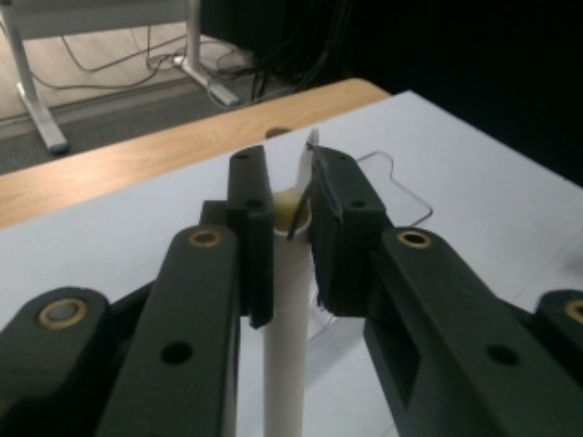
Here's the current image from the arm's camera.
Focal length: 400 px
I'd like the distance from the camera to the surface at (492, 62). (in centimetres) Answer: about 114.3 cm
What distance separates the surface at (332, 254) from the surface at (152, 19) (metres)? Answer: about 1.845 m
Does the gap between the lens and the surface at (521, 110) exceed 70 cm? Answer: yes
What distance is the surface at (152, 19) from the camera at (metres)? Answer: about 1.615 m
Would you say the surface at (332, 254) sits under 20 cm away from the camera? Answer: yes
